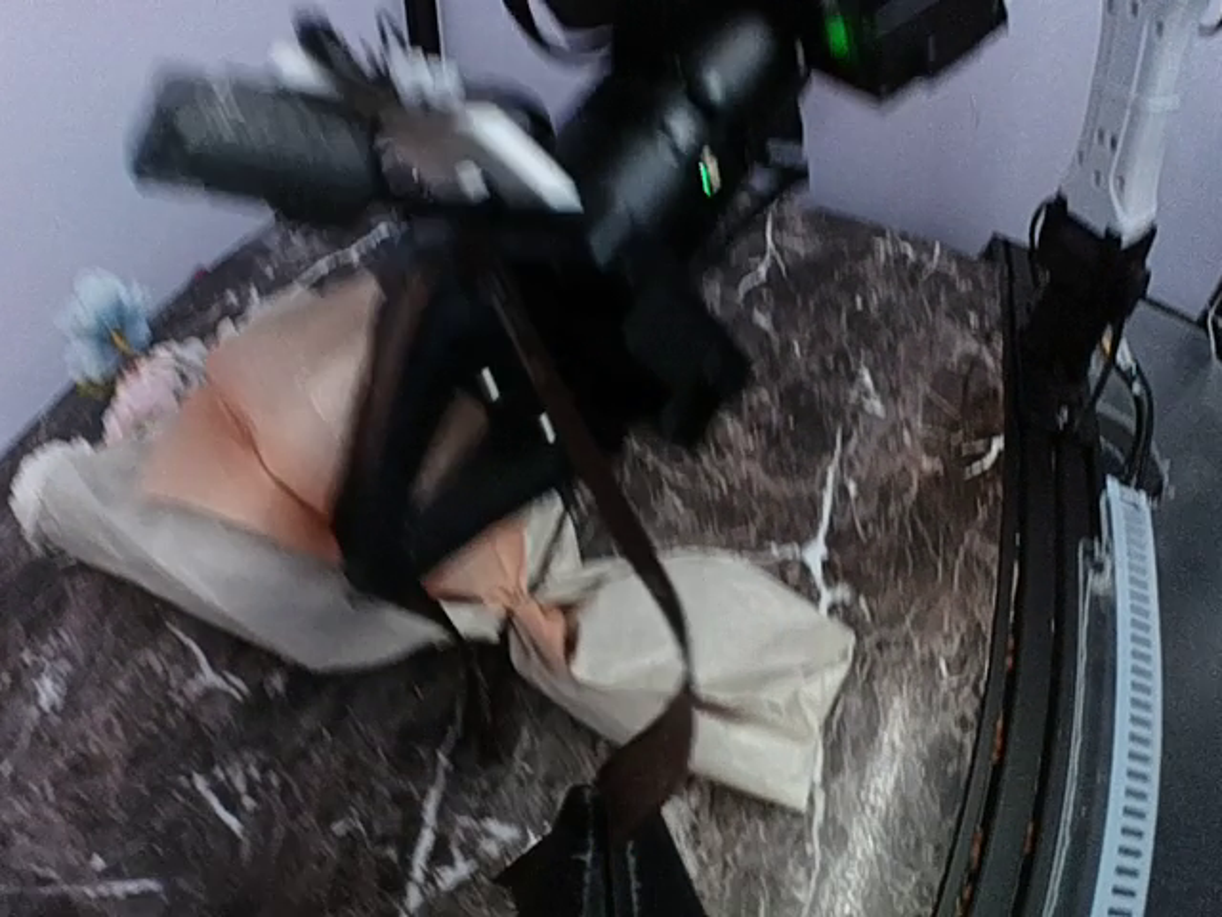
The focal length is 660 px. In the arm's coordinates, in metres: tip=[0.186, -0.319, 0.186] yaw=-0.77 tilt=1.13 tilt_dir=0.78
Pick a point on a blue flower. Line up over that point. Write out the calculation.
Blue flower: at (104, 323)
Where the gripper would land: (595, 883)
Error right in the image ≈ -0.286 m
Error up in the image ≈ 0.241 m
Image right, in the arm's axes = (cos(yaw), sin(yaw)) = (cos(-0.77), sin(-0.77)) = (0.718, -0.696)
Image up, in the arm's axes = (-sin(yaw), cos(yaw)) = (0.696, 0.718)
Move = error right * image right + error up * image up = -0.286 * (0.718, -0.696) + 0.241 * (0.696, 0.718) = (-0.038, 0.372) m
Goal = tip + move = (0.186, -0.319) + (-0.038, 0.372) = (0.148, 0.053) m
Distance to move = sqrt((-0.038)^2 + 0.372^2) = 0.374 m
Lined up to begin with (within 0.02 m)? 0.374 >= 0.02, so no
